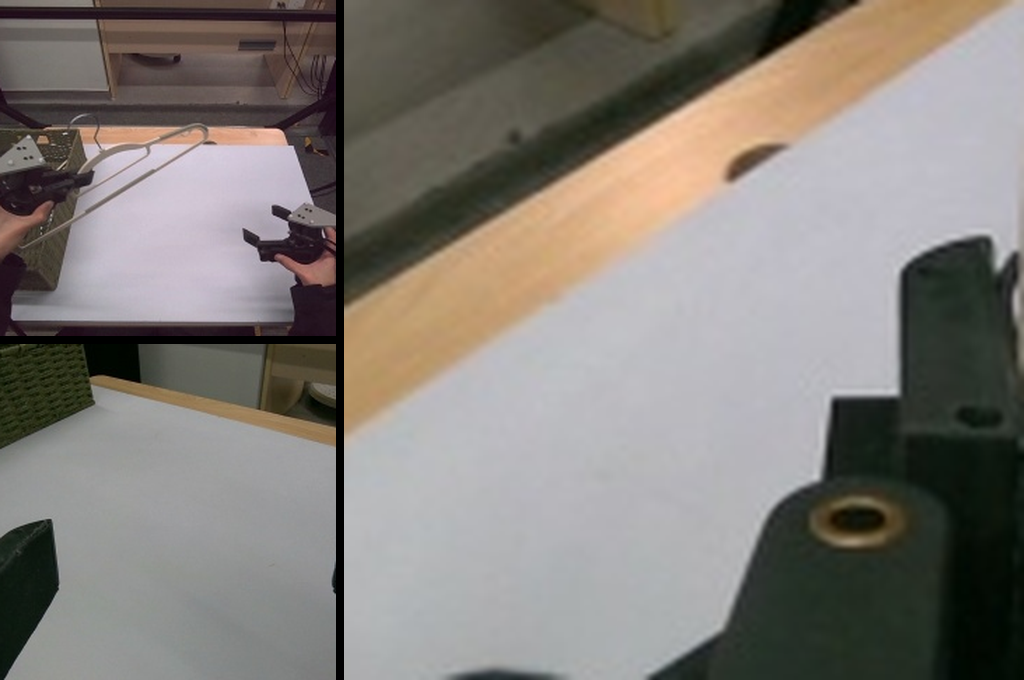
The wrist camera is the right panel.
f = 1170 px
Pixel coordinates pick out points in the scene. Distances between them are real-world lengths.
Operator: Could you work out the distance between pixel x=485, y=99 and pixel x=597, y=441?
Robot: 1.41 m
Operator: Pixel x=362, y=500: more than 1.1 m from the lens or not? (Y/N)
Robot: N
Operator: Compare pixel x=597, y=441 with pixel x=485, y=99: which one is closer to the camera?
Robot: pixel x=597, y=441
